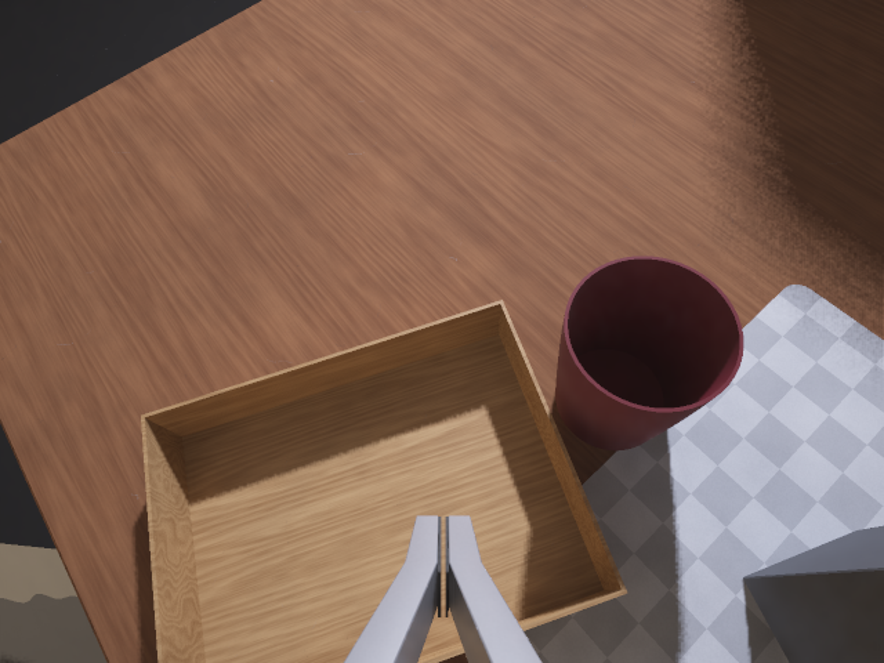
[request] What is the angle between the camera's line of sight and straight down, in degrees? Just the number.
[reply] 26
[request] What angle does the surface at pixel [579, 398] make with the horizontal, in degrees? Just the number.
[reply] 86
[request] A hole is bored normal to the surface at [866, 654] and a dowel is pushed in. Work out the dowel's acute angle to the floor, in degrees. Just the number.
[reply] 0
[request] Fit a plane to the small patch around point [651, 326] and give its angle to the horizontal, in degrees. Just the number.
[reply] 86
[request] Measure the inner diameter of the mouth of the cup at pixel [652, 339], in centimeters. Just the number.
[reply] 6
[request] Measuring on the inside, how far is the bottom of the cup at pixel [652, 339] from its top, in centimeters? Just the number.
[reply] 7
